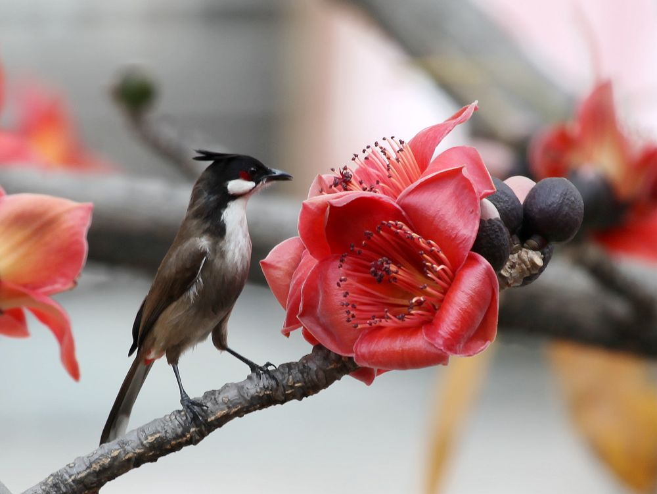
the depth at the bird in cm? 79.0
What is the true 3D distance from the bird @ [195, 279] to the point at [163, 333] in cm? 3.8
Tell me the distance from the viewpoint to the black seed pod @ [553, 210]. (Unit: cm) 72.7
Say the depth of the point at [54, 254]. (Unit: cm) 82.8
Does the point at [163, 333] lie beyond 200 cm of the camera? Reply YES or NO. NO
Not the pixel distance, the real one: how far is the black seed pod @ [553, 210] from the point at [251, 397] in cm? 19.8
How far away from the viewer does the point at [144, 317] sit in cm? 78.6
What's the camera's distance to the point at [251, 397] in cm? 73.4
